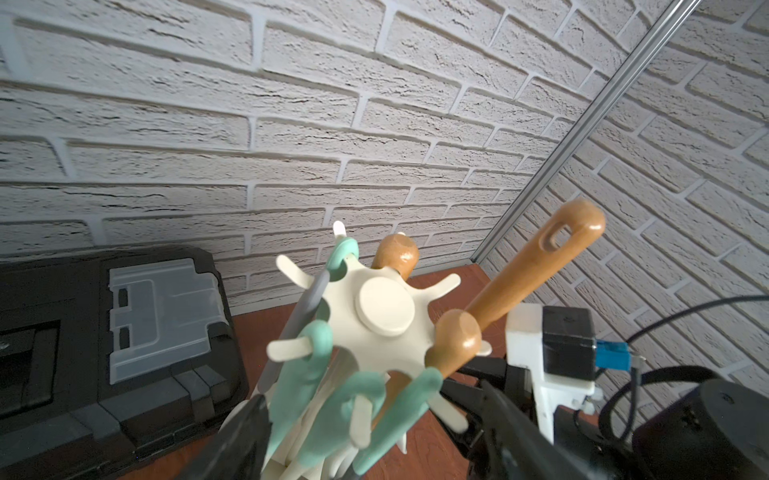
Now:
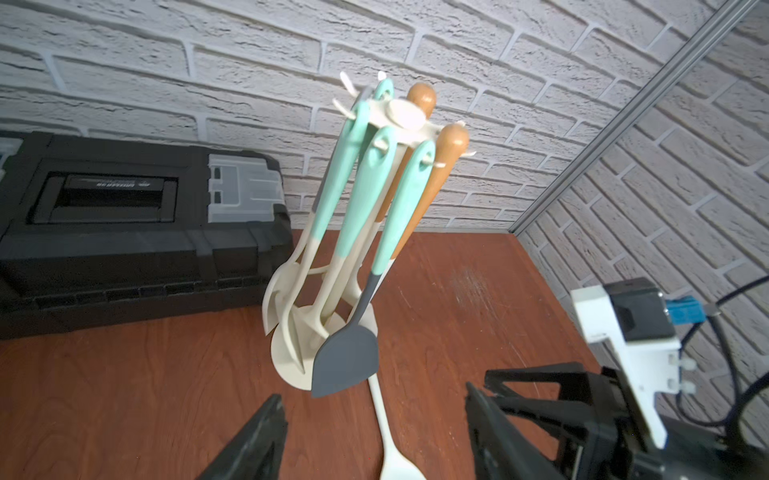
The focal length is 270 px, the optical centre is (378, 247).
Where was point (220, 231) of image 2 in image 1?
[129, 393]
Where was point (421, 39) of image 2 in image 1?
[367, 103]
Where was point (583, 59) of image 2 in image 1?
[526, 104]
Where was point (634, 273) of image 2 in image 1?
[595, 296]
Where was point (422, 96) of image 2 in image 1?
[399, 255]
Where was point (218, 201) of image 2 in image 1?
[125, 343]
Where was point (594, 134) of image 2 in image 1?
[539, 165]
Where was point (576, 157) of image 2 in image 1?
[525, 187]
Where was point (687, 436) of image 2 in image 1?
moved
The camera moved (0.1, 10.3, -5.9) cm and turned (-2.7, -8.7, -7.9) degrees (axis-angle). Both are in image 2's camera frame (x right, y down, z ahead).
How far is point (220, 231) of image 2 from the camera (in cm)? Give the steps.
Same point in image 1: (129, 393)
Lens distortion: small, but non-square pixels can throw off triangulation
Depth: about 34.5 cm
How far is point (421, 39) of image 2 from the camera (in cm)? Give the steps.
Same point in image 1: (367, 103)
Lens distortion: small, but non-square pixels can throw off triangulation
Depth: about 41.7 cm
